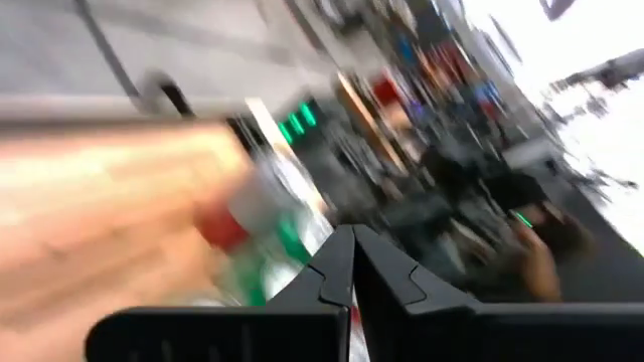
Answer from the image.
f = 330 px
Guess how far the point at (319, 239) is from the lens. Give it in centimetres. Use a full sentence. The point at (319, 239) has a depth from the camera of 29.3 centimeters.
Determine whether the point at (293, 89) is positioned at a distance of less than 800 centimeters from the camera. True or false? True
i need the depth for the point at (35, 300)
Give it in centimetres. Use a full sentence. The range from the camera to the point at (35, 300) is 22.2 centimeters.
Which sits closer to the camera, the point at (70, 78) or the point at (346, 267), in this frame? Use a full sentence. Of the point at (70, 78) and the point at (346, 267), the one in front from the camera's view is the point at (346, 267).
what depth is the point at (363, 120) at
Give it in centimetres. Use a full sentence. From the lens, the point at (363, 120) is about 174.1 centimeters away.
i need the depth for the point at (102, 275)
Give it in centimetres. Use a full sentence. From where the picture was taken, the point at (102, 275) is about 26.0 centimeters away.
